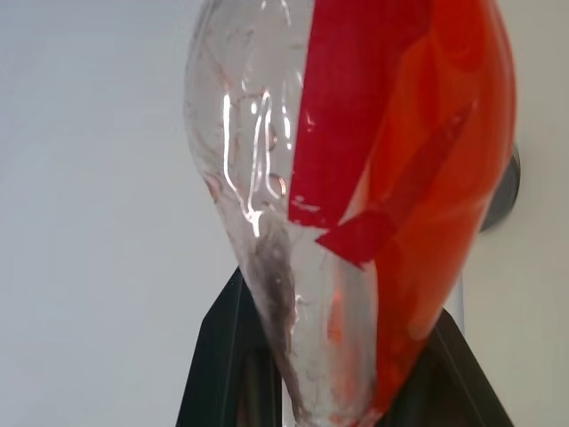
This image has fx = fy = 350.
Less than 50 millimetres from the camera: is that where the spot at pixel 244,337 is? no
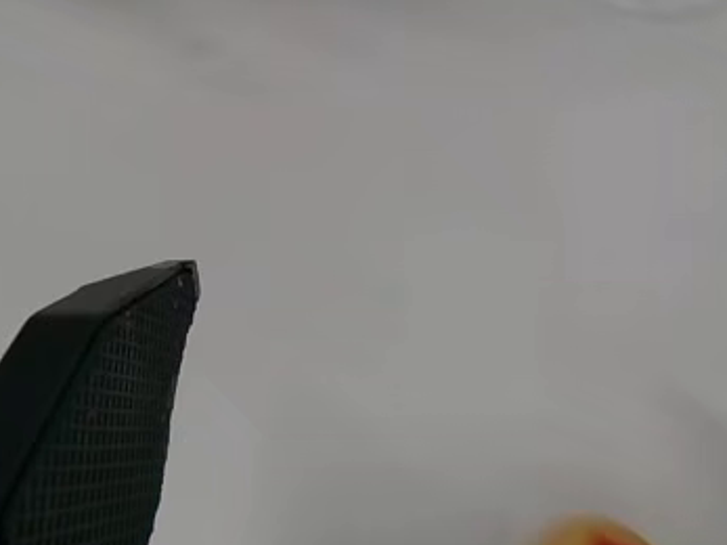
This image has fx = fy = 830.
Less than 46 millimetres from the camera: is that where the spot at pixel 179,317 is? no
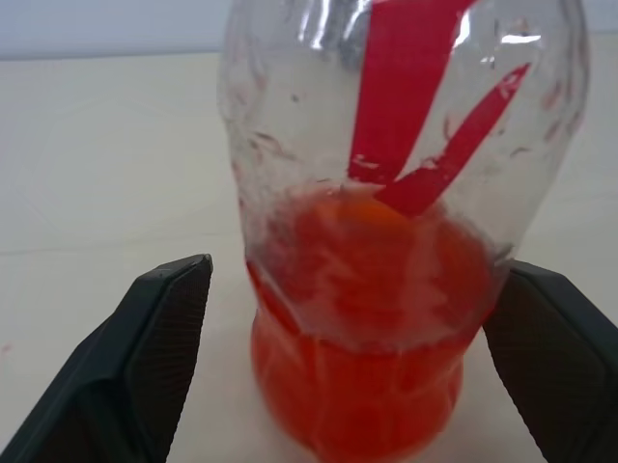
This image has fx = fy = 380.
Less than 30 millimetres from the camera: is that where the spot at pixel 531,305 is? no
